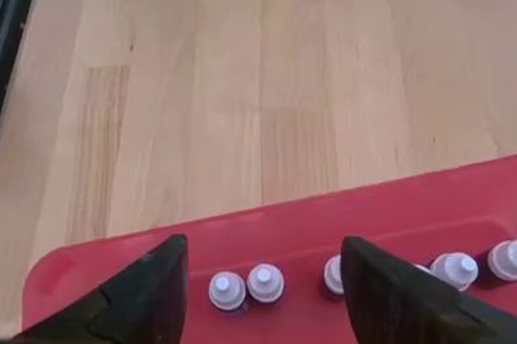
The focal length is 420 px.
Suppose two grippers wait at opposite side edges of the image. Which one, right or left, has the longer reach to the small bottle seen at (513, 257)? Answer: left
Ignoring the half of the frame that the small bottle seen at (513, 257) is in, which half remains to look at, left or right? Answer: left
